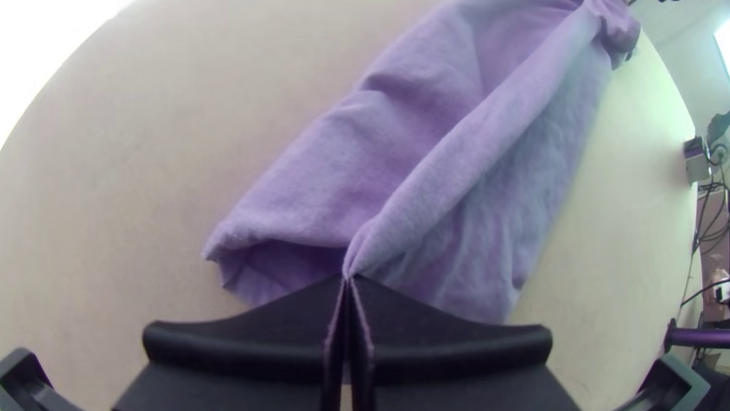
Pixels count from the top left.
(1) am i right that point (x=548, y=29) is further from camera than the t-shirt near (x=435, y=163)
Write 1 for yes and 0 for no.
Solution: 1
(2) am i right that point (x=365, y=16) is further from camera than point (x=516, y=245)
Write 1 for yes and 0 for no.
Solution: 1
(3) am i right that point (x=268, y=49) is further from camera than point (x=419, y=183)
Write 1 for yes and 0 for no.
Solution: 1
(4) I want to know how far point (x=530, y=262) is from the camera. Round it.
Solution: 16 cm
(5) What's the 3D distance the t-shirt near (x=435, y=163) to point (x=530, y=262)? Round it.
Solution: 10 cm
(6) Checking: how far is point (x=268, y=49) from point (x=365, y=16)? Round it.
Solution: 8 cm
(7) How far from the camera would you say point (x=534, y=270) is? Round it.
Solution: 18 cm
